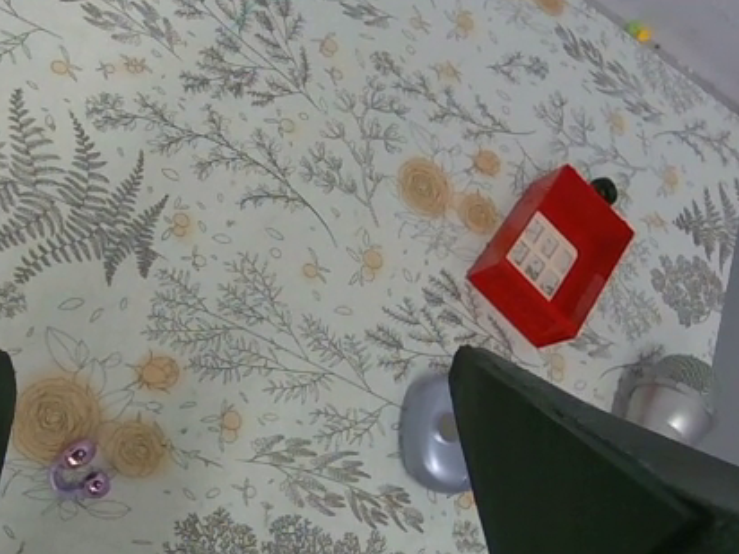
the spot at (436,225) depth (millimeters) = 495
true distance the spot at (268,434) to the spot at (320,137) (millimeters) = 181
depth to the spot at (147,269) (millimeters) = 391
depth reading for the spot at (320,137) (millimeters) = 469
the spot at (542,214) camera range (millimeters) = 536
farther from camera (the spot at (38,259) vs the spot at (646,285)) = spot at (646,285)
